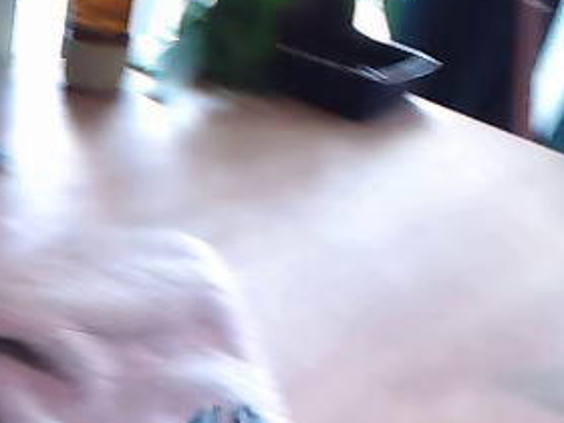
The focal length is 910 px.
What's the camera's distance to point (295, 393)? Answer: 0.420 meters
Estimate the camera's range to point (53, 186). Answer: 0.552 meters
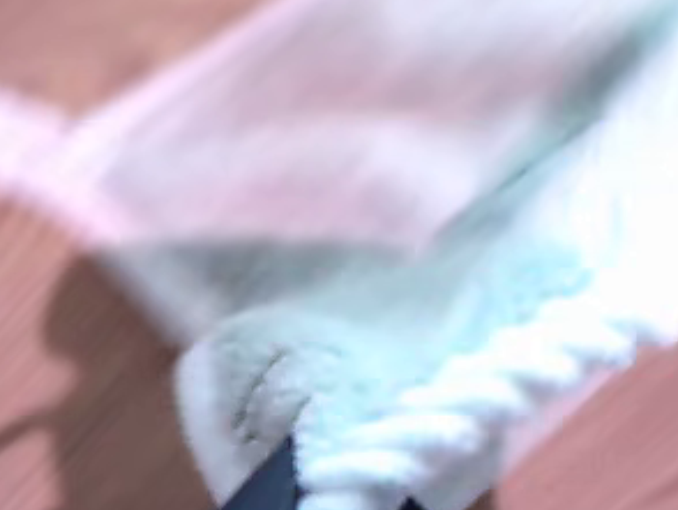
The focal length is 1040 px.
What's the camera's distance to point (676, 12)? Answer: 0.261 meters
Estimate the camera's range to point (65, 68). Answer: 0.263 meters
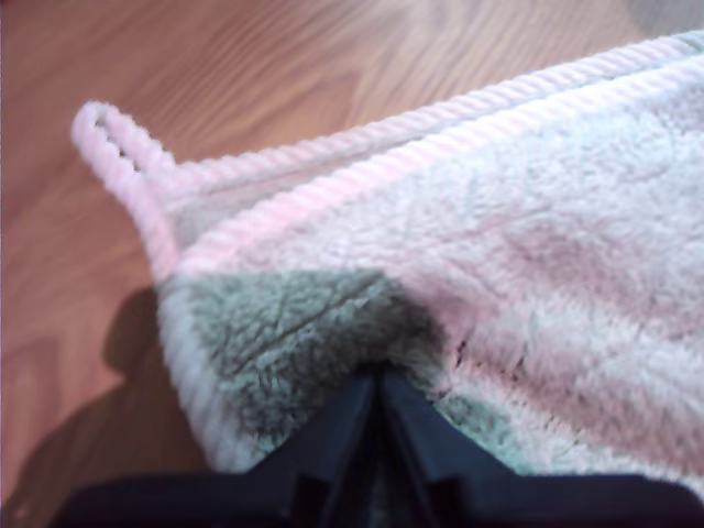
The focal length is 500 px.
What's the camera's distance to point (516, 256)? Answer: 0.137 meters
Estimate the camera's range to point (19, 160). Answer: 0.168 meters
